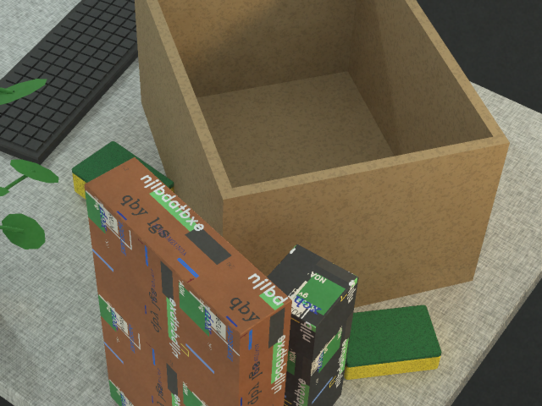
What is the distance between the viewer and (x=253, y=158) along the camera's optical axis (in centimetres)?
138.4

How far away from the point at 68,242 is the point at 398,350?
0.408 metres

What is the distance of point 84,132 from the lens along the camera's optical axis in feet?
4.625

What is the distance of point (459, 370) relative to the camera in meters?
1.176

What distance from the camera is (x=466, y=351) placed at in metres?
1.194

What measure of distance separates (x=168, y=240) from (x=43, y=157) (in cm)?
54.4

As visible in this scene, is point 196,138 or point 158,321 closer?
point 158,321

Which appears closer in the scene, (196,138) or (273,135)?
(196,138)

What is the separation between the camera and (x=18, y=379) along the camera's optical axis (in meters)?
1.148

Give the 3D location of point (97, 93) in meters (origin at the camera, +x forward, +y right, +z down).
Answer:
(1.443, -0.228, -0.145)

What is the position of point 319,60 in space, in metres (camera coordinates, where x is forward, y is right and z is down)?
(1.478, 0.066, -0.193)

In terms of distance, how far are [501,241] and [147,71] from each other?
0.476 m

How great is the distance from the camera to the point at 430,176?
110.3 centimetres

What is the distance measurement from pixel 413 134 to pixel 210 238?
0.511m

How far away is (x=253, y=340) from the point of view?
2.710 ft

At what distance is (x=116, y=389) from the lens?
43.69 inches

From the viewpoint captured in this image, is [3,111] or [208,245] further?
[3,111]
